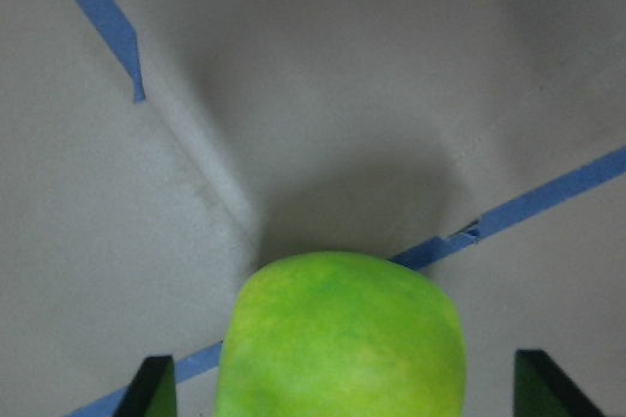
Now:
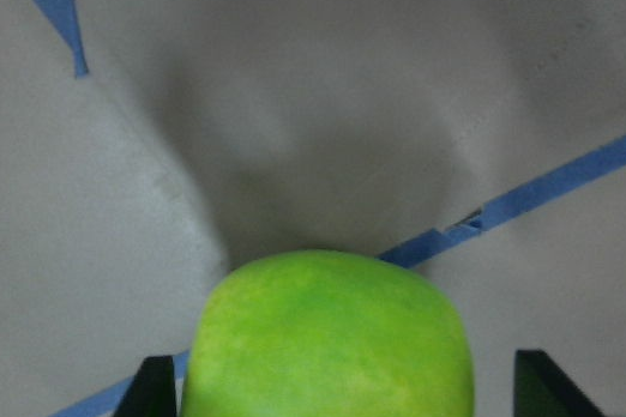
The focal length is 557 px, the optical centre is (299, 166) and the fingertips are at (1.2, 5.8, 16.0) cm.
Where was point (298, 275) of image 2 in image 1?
[318, 269]
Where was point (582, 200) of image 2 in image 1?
[567, 213]
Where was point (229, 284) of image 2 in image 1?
[259, 277]
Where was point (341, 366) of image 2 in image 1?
[353, 342]
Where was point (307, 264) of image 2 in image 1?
[326, 260]
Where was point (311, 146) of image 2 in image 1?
[331, 164]
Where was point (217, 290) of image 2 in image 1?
[249, 282]
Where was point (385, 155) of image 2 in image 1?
[395, 172]
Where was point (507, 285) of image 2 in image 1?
[502, 288]
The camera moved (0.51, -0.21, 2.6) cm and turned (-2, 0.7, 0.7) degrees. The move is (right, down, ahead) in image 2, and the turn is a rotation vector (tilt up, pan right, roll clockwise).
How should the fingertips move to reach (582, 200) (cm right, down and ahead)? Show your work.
Same point in image 1: (567, 213)
Lens distortion: small
Corrected for the turn = (567, 213) rotated by (2, -0.7, -0.7) degrees = (559, 190)
Disparity in x = 559 - 582 = -23 px
Pixels from centre = 559 - 299 = 260 px
Depth = (focal length × move right - pixels from centre × move ahead) / disparity = (557 × 0.51 - 260 × 2.6) / (-23) = (284.07 - 676) / (-23) = -391.93 / (-23) = 17.0 cm
Right of the camera = (x - centre x) × depth / focal length = (582 - 299) × 17.0 / 557 = 8.6 cm
Down from the camera = (y - centre y) × depth / focal length = (200 - 166) × 17.0 / 557 = 1.0 cm
Offset = (right, down, depth) - fingertips = (8.6, 1.0, 17.0) - (1.2, 5.8, 16.0) = (7.4, -4.8, 1.0) cm
If I closed now, would that point be between the fingertips? no
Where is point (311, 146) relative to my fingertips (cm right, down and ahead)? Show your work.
Same point in image 1: (331, 164)
Lens distortion: small
Corrected for the turn = (331, 164) rotated by (2, -0.7, -0.7) degrees = (324, 144)
Disparity in x = 324 - 311 = 13 px
Pixels from centre = 324 - 299 = 25 px
Depth = (focal length × move right - pixels from centre × move ahead) / disparity = (557 × 0.51 - 25 × 2.6) / 13 = (284.07 - 65) / 13 = 219.07 / 13 = 16.9 cm
Right of the camera = (x - centre x) × depth / focal length = (311 - 299) × 16.9 / 557 = 0.4 cm
Down from the camera = (y - centre y) × depth / focal length = (146 - 166) × 16.9 / 557 = -0.6 cm
Offset = (right, down, depth) - fingertips = (0.4, -0.6, 16.9) - (1.2, 5.8, 16.0) = (-0.8, -6.4, 0.9) cm
If I closed now, would that point be between the fingertips? no
